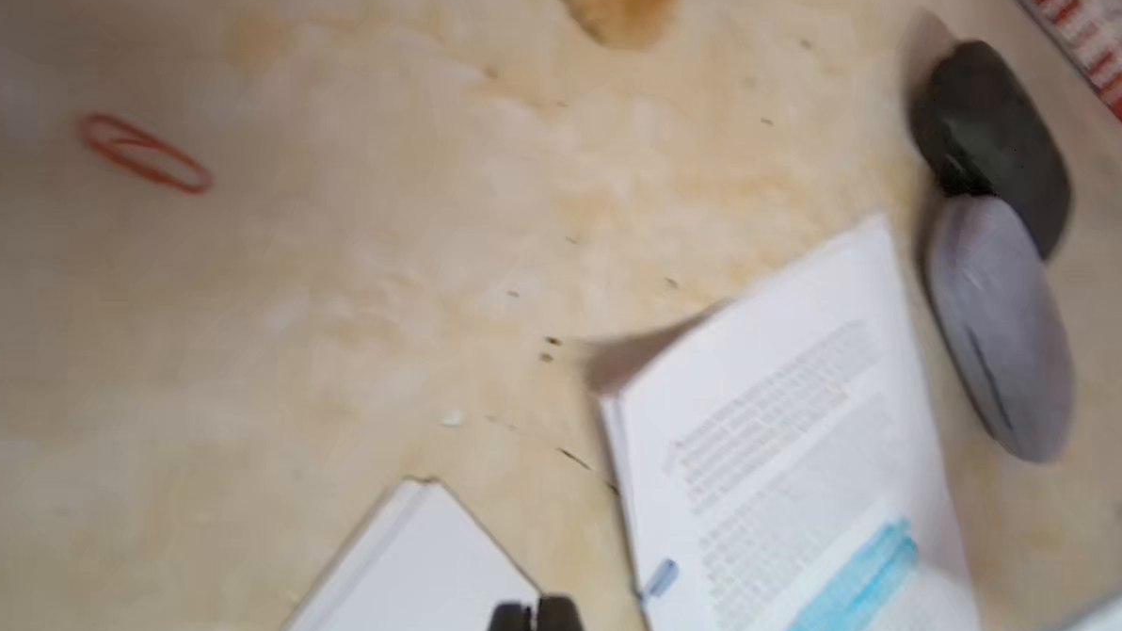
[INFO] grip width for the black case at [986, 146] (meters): 0.069
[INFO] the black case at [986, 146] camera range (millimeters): 336
